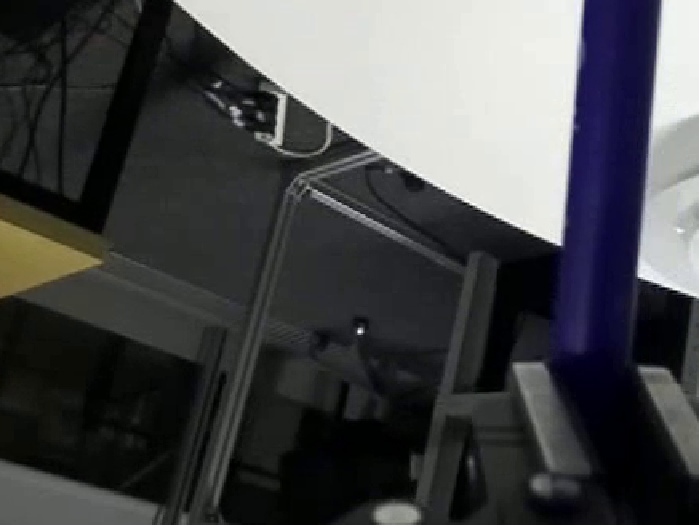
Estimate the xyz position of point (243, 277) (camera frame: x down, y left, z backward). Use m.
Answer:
(0.062, 0.404, -4.241)

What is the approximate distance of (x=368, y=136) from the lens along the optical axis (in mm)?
681

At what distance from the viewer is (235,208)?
3.455 meters

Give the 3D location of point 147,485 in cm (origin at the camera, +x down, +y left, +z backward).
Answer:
(100.4, 89.9, -489.8)

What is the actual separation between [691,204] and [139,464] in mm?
4518

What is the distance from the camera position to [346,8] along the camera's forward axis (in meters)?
0.544

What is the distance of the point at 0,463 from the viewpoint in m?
4.556

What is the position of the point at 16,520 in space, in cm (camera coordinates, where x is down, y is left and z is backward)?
(108.0, 138.2, -456.4)

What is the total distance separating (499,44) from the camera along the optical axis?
1.780 ft

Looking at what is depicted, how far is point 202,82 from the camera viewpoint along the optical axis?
2.528 metres

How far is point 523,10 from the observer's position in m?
0.510

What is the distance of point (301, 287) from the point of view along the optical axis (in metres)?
4.090

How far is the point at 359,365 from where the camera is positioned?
4.815 metres
